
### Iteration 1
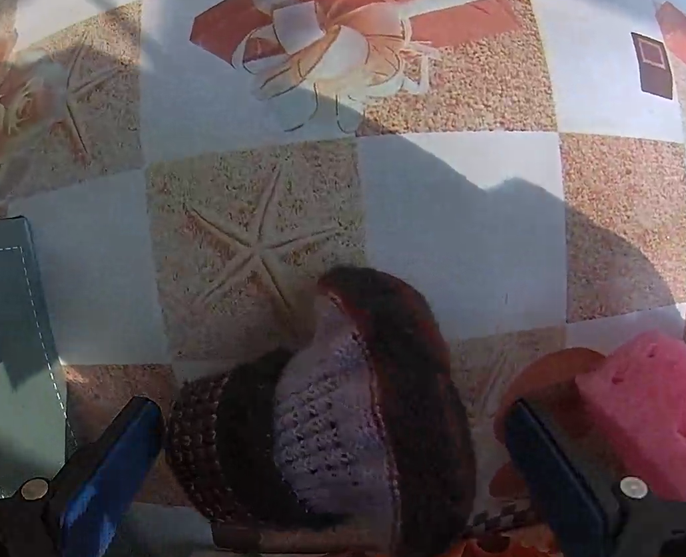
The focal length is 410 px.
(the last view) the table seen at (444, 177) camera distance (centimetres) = 11.6

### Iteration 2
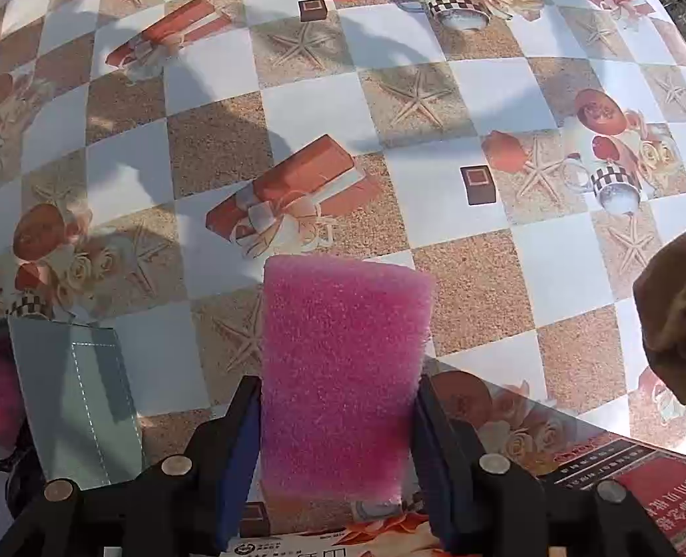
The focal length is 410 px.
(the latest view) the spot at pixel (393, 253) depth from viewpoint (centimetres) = 23.3
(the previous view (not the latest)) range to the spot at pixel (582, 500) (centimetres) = 6.4
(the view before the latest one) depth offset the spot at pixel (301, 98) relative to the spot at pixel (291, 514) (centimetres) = 3.3
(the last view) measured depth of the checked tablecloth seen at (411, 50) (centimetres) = 25.4
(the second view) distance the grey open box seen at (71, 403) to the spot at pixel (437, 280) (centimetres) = 20.5
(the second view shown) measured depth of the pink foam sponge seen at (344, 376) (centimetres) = 10.4
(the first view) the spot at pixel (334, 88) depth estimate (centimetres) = 11.1
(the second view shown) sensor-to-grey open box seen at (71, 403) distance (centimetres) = 15.5
